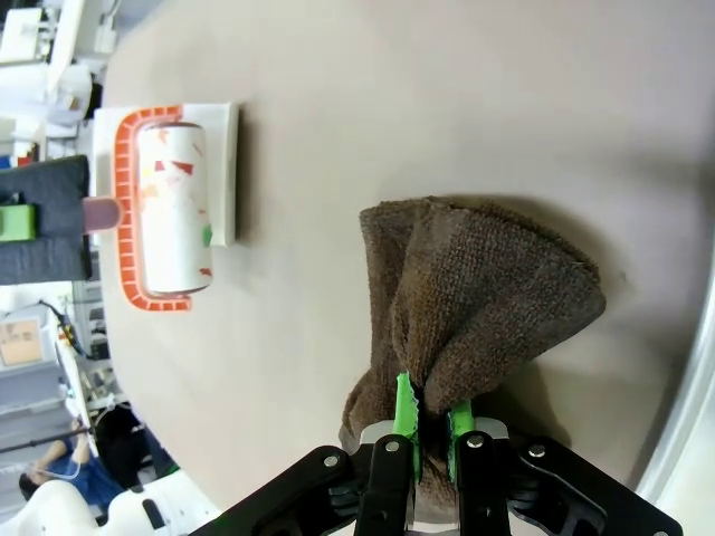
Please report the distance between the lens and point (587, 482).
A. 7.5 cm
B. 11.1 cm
A
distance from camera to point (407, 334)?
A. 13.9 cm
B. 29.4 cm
A
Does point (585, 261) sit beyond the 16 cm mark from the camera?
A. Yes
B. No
B
